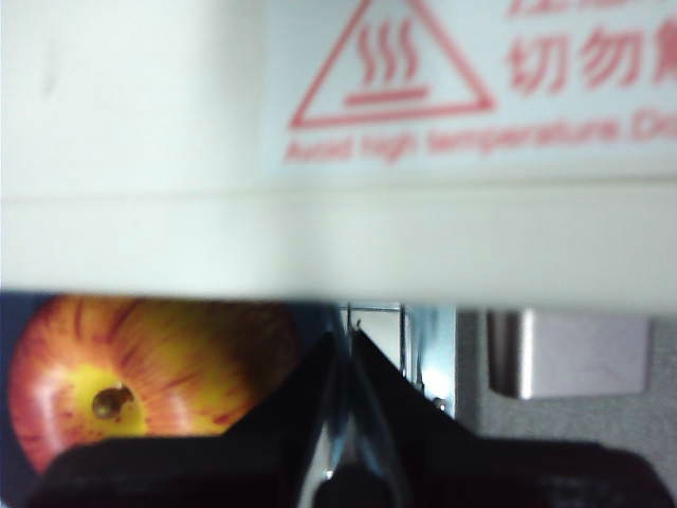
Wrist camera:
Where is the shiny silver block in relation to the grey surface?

The silver block is on the grey surface.

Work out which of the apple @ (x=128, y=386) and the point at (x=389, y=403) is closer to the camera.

The point at (x=389, y=403).

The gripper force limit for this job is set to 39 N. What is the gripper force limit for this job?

39 N

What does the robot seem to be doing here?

It seems to be working near a white appliance and a piece of fruit, perhaps to pick something up.

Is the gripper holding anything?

No, nothing can be seen held between its fingers.

